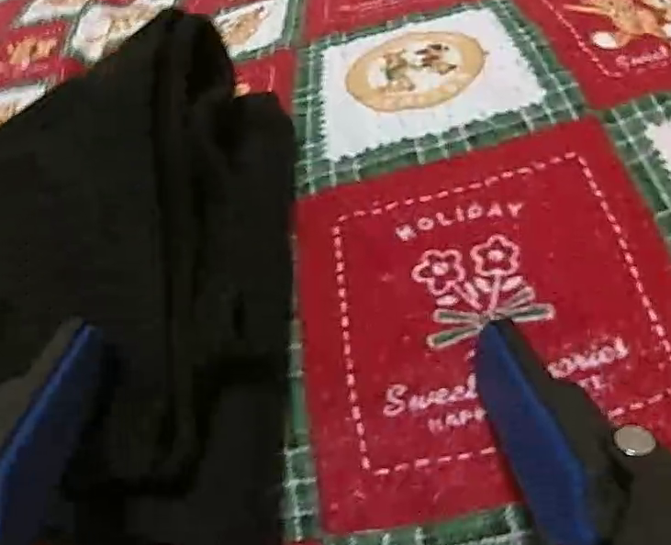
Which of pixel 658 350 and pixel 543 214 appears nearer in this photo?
pixel 658 350

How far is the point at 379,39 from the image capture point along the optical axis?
20.9cm

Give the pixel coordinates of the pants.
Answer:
[82, 248]

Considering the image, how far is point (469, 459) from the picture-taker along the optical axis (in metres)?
0.112

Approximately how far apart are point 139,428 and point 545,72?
0.513ft

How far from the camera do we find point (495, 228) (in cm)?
13.9

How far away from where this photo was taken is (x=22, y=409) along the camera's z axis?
0.083 m

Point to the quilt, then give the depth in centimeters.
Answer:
(623,64), 15.7 centimeters

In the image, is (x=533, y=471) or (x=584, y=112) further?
(x=584, y=112)

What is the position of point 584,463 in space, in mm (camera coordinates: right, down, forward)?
(37, 30, 76)

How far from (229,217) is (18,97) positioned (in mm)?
256

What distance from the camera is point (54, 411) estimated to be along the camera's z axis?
9.1 centimetres

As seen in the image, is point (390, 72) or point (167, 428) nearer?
point (167, 428)

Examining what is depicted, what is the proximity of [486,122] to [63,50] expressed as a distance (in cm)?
31.5

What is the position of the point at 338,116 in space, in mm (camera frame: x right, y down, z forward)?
(1, -51, 181)

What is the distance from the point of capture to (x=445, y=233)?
0.143m

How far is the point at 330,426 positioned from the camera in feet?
0.411

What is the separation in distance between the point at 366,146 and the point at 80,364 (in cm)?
10.6

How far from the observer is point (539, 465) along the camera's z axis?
8.6 centimetres
